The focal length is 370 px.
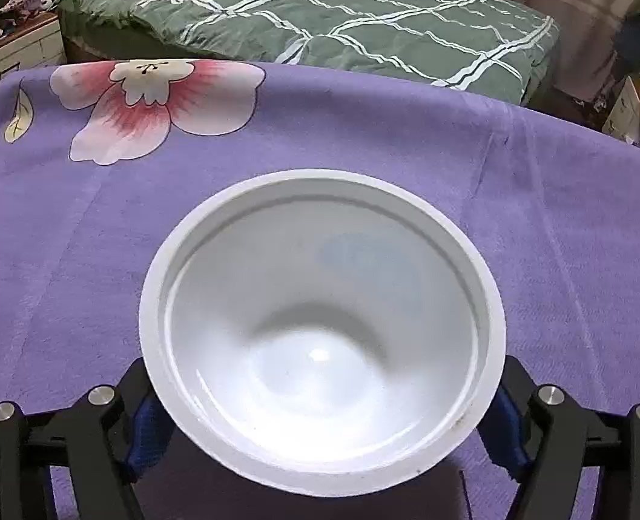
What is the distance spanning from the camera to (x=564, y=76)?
210.8 cm

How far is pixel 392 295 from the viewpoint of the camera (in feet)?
0.392

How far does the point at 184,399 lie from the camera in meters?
0.078

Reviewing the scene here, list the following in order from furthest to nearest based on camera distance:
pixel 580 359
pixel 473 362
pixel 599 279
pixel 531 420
pixel 599 279 → pixel 580 359 → pixel 473 362 → pixel 531 420

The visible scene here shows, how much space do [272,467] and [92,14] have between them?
5.154 ft

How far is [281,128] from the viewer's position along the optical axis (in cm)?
21.0

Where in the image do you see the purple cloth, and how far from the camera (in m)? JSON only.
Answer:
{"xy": [22, 251], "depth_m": 0.145}

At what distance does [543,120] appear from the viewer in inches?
8.70

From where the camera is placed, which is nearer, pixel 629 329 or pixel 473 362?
pixel 473 362

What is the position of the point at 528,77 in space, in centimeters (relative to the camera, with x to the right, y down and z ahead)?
(57.3, -48.6, 81.2)

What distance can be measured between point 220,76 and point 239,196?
0.142 metres

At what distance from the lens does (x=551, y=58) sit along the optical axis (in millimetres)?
1123

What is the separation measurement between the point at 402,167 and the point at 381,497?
0.541ft

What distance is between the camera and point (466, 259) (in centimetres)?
10.4

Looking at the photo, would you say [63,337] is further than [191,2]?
No

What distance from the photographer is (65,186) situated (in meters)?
0.174

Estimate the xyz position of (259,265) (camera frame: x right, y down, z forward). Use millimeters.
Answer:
(-19, 2, 119)

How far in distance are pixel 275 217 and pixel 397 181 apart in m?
0.100
